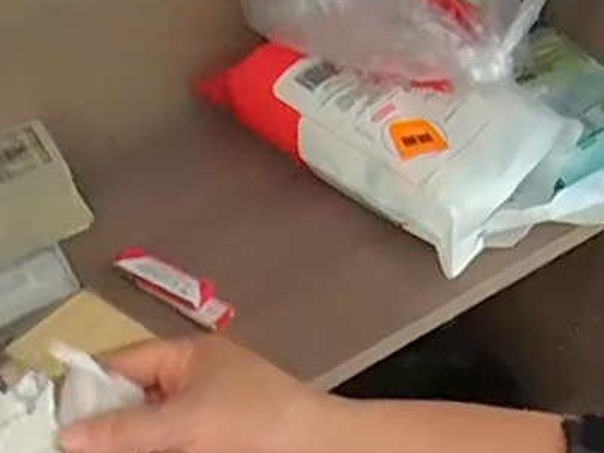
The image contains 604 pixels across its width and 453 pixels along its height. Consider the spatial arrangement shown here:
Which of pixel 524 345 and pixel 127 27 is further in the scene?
pixel 524 345

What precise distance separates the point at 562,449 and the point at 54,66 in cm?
46.2

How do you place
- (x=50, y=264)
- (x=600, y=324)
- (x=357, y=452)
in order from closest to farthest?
1. (x=357, y=452)
2. (x=50, y=264)
3. (x=600, y=324)

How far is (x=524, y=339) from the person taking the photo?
0.93 metres

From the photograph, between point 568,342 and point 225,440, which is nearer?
point 225,440

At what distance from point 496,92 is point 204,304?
236mm

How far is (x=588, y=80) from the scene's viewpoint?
70.2 cm

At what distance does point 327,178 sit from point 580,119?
0.20 meters

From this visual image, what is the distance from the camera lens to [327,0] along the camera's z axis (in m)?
0.61

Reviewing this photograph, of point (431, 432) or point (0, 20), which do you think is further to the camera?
point (0, 20)

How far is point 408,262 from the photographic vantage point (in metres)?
0.63

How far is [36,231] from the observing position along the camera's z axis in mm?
618

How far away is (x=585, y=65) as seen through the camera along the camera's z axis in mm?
700

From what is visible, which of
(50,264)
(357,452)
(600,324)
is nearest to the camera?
(357,452)

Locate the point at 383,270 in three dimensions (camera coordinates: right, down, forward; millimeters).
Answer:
(60, 32, 640)

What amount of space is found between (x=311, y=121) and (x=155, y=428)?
28.0 centimetres

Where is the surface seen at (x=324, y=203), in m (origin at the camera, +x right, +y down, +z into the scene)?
(0.018, -0.016, 0.648)

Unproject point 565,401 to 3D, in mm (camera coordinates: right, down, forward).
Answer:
(301, 200, 961)

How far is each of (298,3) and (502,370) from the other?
0.53 m

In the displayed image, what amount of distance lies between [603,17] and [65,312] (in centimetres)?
48.6

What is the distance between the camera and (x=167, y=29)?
65.7cm

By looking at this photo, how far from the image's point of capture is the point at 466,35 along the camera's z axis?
574 millimetres

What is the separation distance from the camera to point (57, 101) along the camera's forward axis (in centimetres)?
66.6
